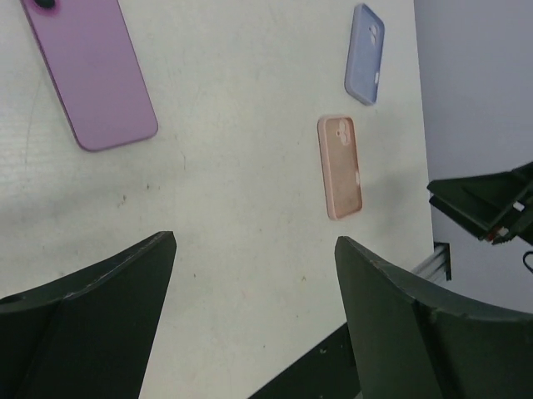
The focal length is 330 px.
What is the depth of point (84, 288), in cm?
8.3
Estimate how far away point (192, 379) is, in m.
0.342
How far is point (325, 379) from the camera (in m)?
0.484
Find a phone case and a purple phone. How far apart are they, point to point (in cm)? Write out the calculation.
Phone case: at (336, 129), depth ~ 48.8 cm
Purple phone: at (82, 36), depth ~ 26.4 cm
Difference across the image ~ 25.7 cm
Depth difference = 48.8 - 26.4 = 22.4 cm
Straight-line distance = sqrt(difference across the image**2 + depth difference**2) = sqrt(25.7**2 + 22.4**2) = 34.1 cm
